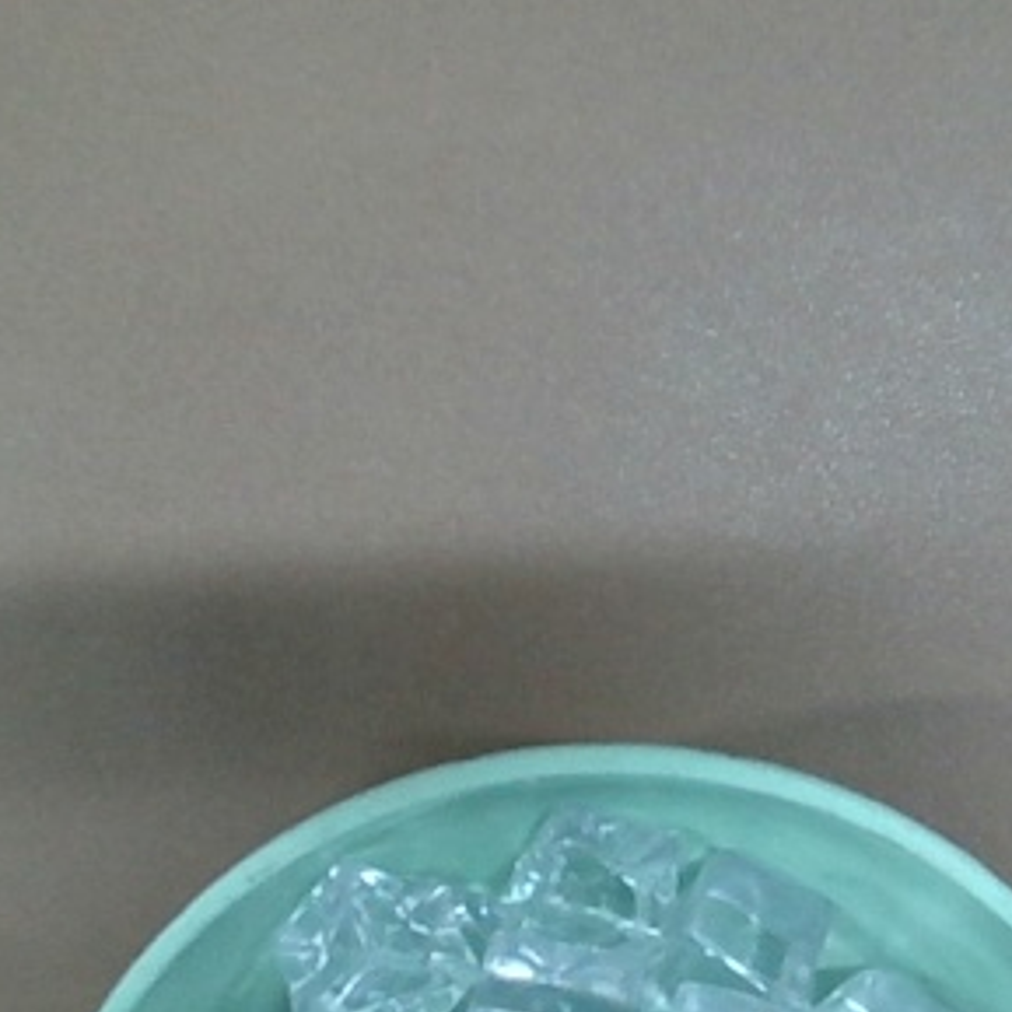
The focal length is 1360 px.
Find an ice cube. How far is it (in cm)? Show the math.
Location: (376, 954)
Endpoints: (275, 942), (470, 982)
Apparent size = sqrt((470 - 275)^2 + (982 - 942)^2) = 199 px
Real size ≈ 2.6 cm
Distance = focal length * real size / apparent size = 1360 * 2.6 / 199 = 17.8 cm
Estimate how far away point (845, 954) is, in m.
0.179
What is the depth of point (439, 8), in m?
0.185
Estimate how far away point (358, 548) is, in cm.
19.4
